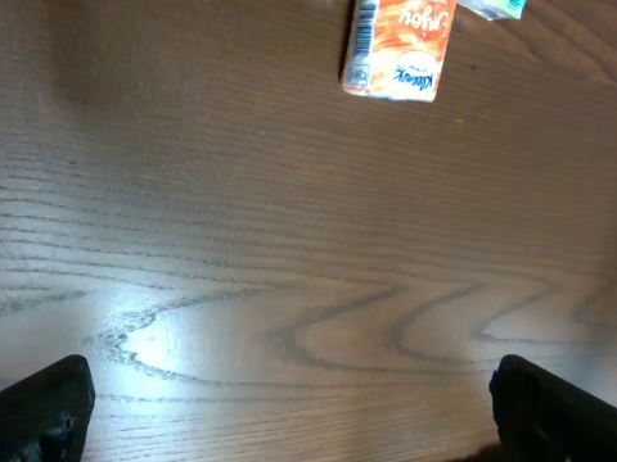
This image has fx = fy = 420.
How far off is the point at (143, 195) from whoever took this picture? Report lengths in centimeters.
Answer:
22.3 centimeters or so.
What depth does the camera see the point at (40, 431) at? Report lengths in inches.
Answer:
Close to 2.9 inches.
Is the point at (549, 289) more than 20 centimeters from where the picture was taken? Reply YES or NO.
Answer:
YES
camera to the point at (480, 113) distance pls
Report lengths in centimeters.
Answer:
It's 31.2 centimeters away.
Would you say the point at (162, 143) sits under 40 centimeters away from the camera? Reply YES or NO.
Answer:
YES
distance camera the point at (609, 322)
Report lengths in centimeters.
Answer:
Approximately 50.4 centimeters.
